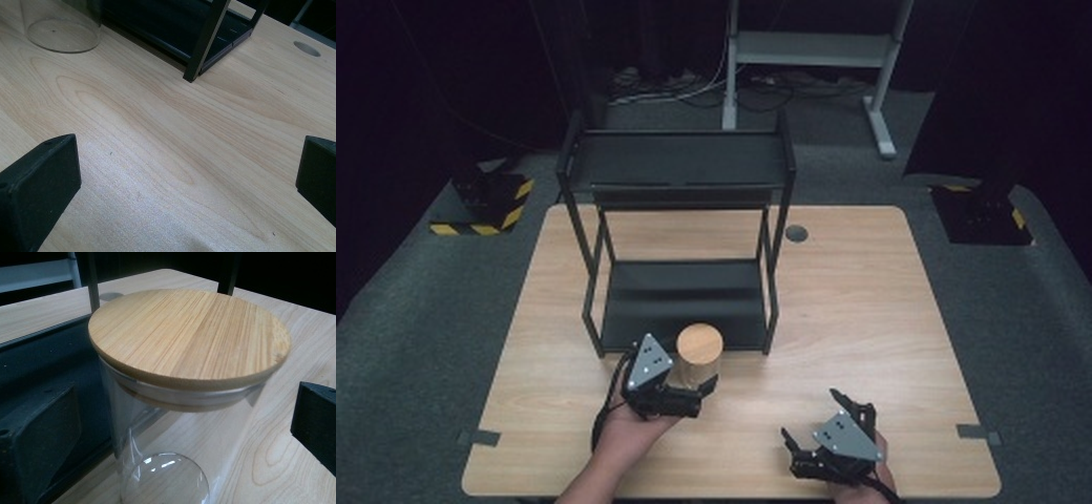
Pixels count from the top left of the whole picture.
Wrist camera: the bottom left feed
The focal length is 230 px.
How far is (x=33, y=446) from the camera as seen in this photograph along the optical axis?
6.3 centimetres

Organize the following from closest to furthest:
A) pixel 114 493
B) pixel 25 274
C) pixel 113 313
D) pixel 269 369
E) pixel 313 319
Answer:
pixel 269 369 → pixel 113 313 → pixel 114 493 → pixel 313 319 → pixel 25 274

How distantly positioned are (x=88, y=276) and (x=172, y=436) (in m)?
0.291

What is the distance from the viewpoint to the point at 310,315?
0.422m

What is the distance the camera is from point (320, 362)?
299 mm

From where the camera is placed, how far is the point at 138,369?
2.24 inches

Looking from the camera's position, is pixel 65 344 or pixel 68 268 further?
pixel 68 268

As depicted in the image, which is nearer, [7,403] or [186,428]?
[186,428]

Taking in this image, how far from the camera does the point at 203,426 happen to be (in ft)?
0.231

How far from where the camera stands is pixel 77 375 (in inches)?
9.11

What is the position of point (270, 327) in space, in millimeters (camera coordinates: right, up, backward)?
(36, 18, -80)

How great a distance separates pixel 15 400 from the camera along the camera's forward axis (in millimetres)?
199

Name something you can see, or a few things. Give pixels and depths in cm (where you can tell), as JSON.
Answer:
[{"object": "glass jar", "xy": [171, 451]}, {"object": "bamboo lid", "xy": [187, 339], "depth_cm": 7.0}]

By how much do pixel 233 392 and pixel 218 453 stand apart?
0.036 m

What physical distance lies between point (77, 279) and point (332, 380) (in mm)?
1949

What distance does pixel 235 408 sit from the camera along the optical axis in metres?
0.069

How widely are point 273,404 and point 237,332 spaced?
0.604 ft

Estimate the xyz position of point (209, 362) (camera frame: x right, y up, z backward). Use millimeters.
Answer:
(11, 4, -61)
